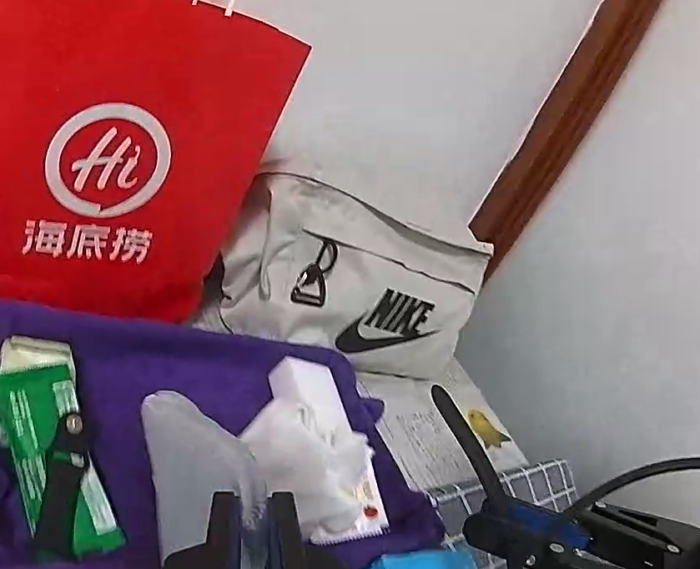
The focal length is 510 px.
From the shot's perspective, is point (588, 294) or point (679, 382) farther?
point (588, 294)

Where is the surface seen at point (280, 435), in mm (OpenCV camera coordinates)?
(-45, 100, 328)

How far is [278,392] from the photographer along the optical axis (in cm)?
41.6

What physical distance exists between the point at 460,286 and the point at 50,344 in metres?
0.446

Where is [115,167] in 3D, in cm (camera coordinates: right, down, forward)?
(-15.0, -8.3, 30.9)

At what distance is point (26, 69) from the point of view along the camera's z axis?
0.781 feet

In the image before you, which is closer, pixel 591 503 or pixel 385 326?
pixel 591 503

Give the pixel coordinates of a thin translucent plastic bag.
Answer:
(195,458)

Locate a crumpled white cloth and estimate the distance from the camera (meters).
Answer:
(299, 450), 0.322 meters

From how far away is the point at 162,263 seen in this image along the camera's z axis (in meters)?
0.380

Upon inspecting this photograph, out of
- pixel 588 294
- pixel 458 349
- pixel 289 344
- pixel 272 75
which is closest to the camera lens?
pixel 272 75

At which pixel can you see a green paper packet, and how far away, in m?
(23, 411), 0.254 m

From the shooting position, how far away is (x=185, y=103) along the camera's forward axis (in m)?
0.310

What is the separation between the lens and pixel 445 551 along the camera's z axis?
0.321 meters

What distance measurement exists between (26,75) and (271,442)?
283 mm

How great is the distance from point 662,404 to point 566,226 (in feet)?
0.966

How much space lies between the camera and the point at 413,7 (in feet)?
1.660

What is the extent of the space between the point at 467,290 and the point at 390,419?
0.634ft

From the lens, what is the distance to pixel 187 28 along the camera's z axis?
0.916 ft

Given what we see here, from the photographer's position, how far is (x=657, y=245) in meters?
0.634
